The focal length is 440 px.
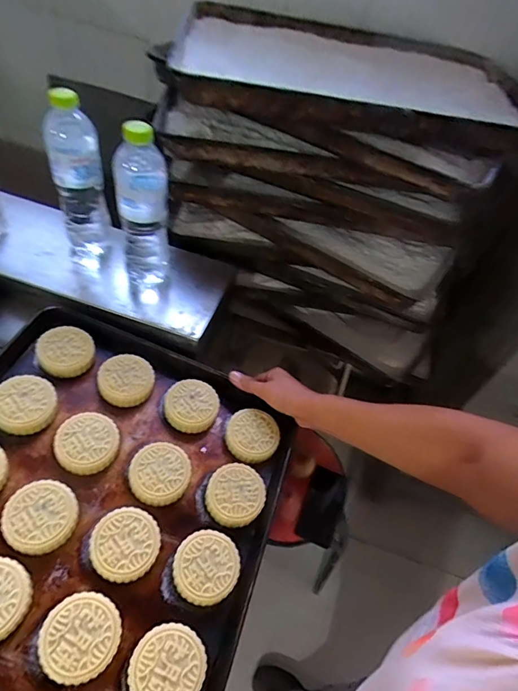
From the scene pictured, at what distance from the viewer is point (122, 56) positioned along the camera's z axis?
3.748 feet

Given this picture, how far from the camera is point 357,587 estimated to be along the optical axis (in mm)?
1339

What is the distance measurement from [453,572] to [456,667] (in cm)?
130.1

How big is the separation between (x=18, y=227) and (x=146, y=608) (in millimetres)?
596

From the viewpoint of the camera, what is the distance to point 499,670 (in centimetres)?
23.0

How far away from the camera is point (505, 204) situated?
0.754 metres

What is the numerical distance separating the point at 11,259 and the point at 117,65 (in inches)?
30.97

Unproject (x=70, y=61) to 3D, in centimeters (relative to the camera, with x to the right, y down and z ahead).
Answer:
(-49.9, -75.3, 115.5)

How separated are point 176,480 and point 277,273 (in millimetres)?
476

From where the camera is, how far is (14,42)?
1.167 metres

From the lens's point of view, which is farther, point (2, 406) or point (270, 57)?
point (270, 57)

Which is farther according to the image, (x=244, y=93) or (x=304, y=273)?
(x=304, y=273)

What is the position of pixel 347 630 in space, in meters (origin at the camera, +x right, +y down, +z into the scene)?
(0.245, 0.789, 1.208)

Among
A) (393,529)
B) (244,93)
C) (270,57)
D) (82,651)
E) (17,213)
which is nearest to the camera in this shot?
(82,651)

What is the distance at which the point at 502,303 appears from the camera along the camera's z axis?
859 millimetres

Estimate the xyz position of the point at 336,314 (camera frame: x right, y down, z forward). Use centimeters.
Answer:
(16.1, -6.4, 91.2)

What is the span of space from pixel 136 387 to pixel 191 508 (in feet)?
0.560

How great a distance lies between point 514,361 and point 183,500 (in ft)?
2.339

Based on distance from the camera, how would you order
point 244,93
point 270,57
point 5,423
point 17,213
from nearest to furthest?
point 5,423 < point 244,93 < point 17,213 < point 270,57

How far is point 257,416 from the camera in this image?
59.7cm

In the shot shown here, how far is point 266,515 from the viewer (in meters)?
0.535

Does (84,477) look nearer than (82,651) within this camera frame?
No

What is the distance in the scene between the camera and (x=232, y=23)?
827 millimetres
